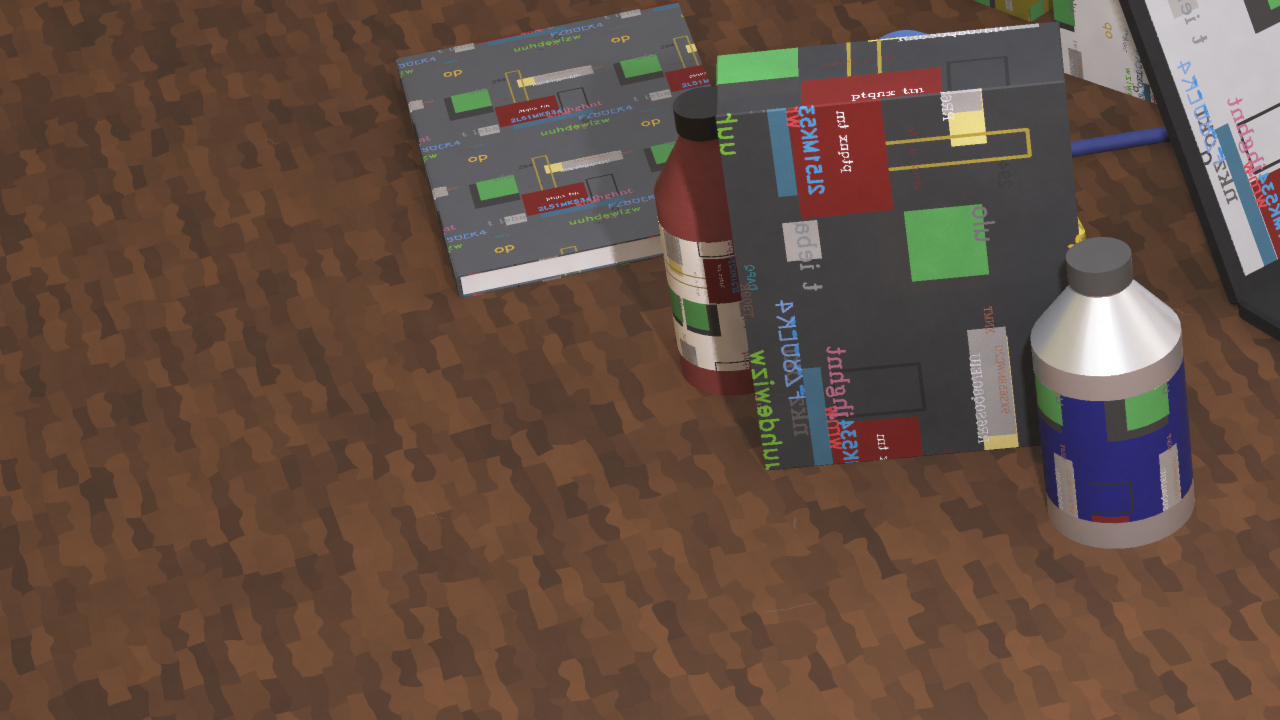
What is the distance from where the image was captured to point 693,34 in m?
2.62

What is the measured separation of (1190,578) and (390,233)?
1.796 feet

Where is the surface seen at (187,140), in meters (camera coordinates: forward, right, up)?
(2.595, -0.255, 0.124)

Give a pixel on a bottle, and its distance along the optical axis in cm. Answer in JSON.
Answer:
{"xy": [1112, 405], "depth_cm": 212.1}

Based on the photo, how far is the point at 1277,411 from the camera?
7.353ft

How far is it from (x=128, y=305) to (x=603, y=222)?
25.8 cm

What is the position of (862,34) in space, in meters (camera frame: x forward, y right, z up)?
(2.594, 0.125, 0.183)

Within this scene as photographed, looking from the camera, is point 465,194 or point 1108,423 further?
point 465,194

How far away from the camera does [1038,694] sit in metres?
2.08

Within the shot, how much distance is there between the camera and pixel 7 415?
238.6 cm

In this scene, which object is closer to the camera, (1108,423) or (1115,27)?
(1108,423)

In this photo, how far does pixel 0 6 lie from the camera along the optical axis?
108.50 inches

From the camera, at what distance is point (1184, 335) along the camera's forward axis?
230.6cm

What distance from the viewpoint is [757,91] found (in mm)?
2156

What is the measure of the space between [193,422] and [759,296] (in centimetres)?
33.3

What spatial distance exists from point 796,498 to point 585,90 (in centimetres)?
40.2

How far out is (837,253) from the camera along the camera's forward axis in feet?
7.16

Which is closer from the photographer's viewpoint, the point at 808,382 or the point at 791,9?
the point at 808,382
